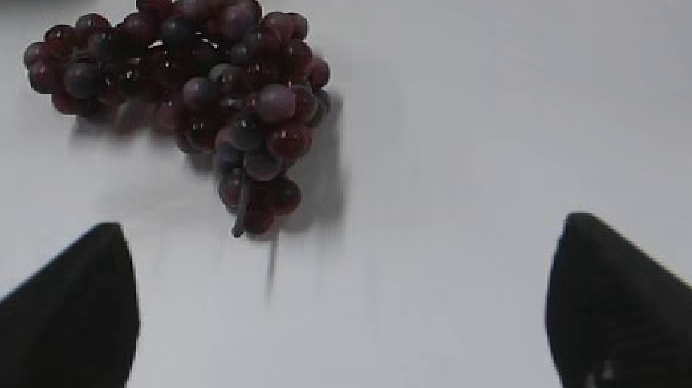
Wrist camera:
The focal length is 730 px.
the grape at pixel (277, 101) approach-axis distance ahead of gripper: 0.198 meters
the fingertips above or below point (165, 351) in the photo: above
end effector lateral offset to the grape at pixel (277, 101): left: 0.027 meters
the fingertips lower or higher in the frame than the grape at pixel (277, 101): lower
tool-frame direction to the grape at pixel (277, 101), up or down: down
